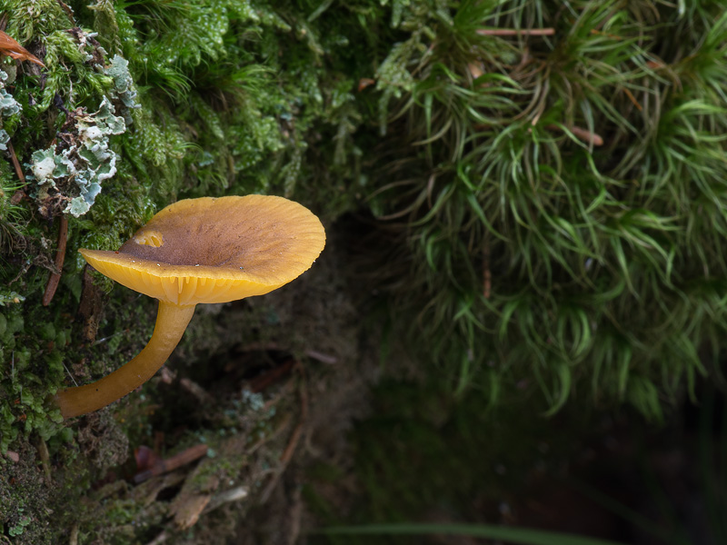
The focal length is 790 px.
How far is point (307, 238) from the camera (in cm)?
11.8
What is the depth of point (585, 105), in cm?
15.9
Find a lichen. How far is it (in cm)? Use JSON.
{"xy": [80, 159], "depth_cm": 11.6}
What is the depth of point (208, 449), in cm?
15.0
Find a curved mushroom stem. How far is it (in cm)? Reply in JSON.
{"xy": [131, 370], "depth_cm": 12.1}
